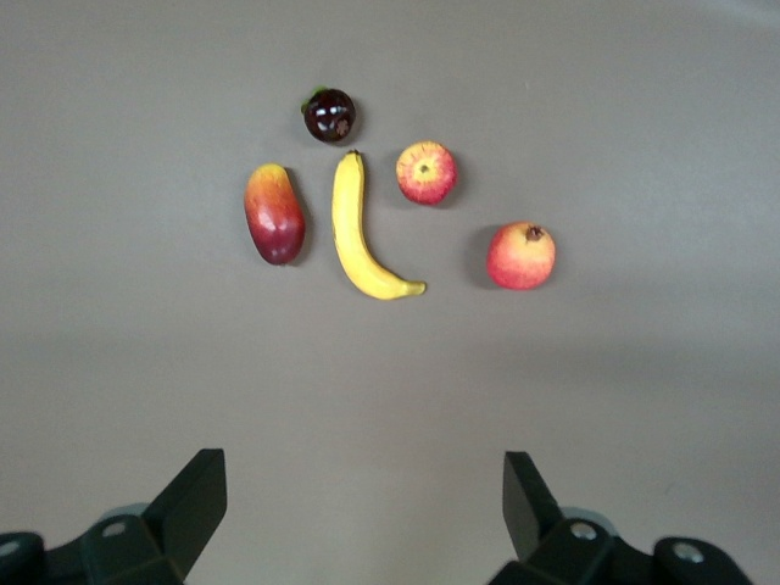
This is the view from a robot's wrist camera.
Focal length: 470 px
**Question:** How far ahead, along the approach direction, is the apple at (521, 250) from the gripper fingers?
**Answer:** around 0.359 m

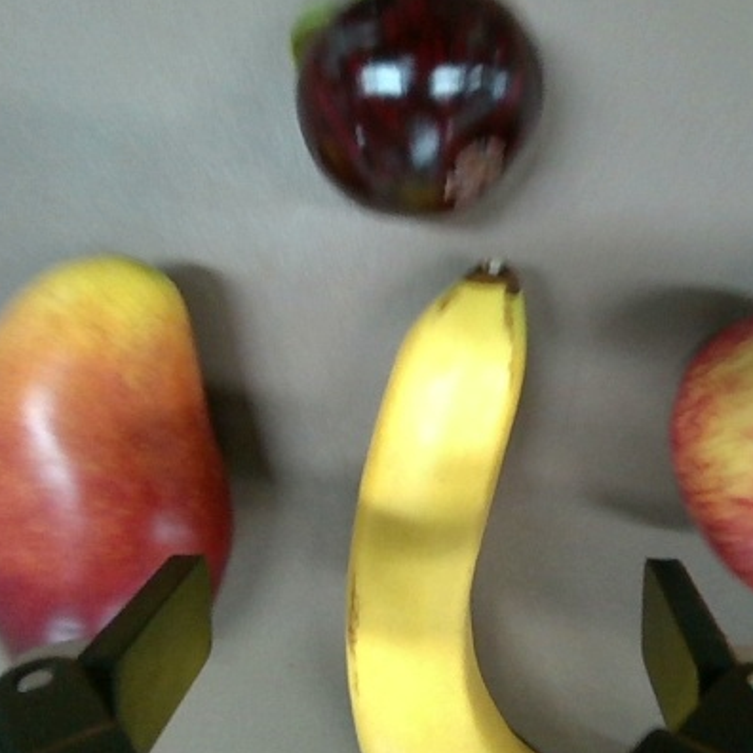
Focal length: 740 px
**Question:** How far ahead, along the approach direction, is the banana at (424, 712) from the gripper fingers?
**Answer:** around 0.027 m

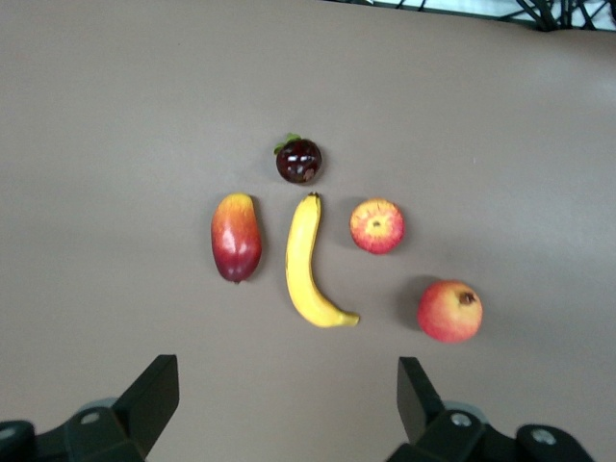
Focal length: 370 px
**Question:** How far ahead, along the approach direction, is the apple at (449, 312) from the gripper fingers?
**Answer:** around 0.280 m

